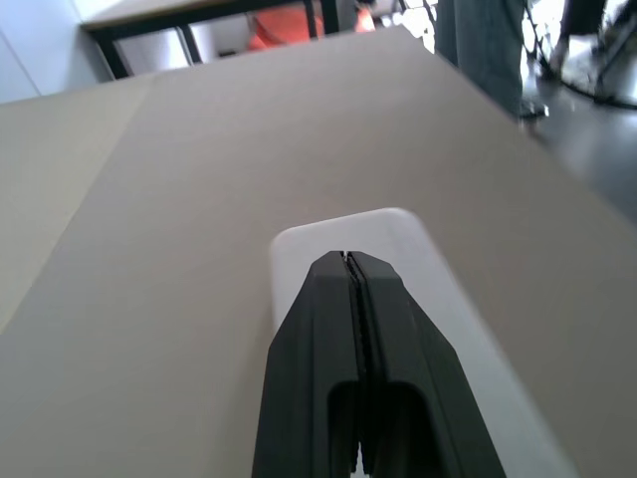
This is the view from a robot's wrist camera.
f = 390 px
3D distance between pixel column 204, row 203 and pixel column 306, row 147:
0.102 m
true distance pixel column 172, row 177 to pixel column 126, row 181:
0.046 m
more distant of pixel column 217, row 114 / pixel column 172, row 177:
pixel column 217, row 114
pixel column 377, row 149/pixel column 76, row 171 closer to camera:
pixel column 377, row 149
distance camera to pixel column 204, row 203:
0.302 m
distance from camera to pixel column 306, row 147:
0.344 m
